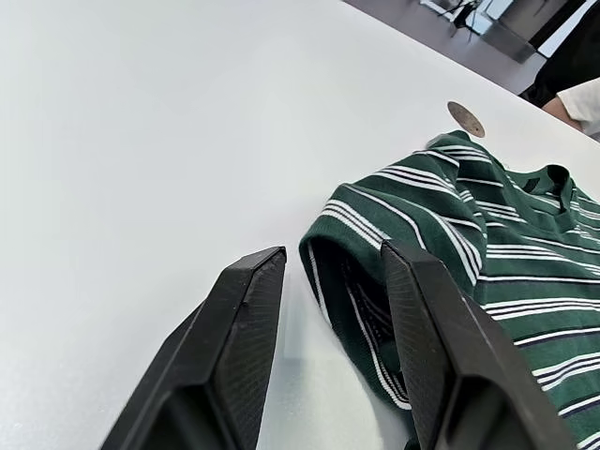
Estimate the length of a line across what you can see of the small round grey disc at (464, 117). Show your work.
Real size ~ 5.7 cm
Endpoints: (448, 102), (483, 136)
Size in the image = sqrt((483 - 448)**2 + (136 - 102)**2) = 49 px
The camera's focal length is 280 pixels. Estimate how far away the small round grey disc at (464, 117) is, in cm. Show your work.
Distance from the camera = focal length * real size / size in the image = 280 * 5.7 / 49 = 32.6 cm
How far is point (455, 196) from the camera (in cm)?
16.4
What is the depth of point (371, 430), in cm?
12.2
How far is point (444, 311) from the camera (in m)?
0.061
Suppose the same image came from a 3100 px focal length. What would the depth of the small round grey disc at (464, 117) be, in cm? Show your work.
Distance from the camera = focal length * real size / size in the image = 3100 * 5.7 / 49 = 360.6 cm
